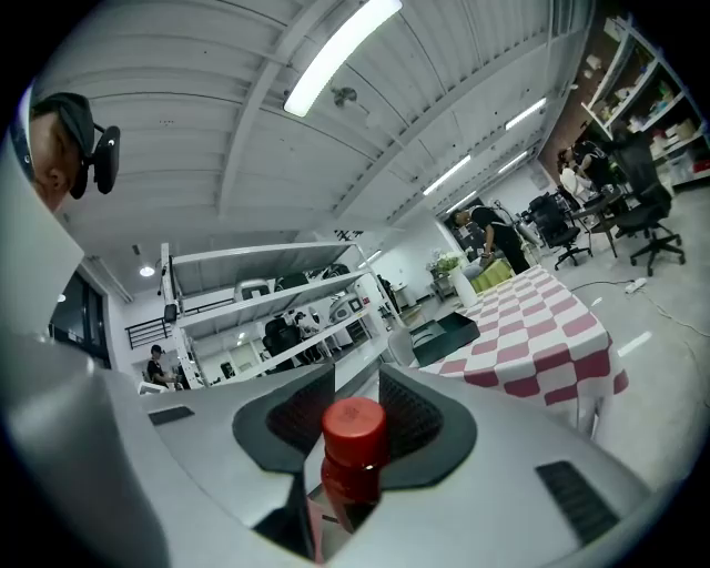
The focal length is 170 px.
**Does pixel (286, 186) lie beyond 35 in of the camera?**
Yes.

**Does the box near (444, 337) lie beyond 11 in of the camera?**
Yes.

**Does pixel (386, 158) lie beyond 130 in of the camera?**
No.

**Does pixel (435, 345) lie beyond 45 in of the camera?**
No.

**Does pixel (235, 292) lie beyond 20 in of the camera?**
Yes.

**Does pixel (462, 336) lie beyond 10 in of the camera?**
Yes.

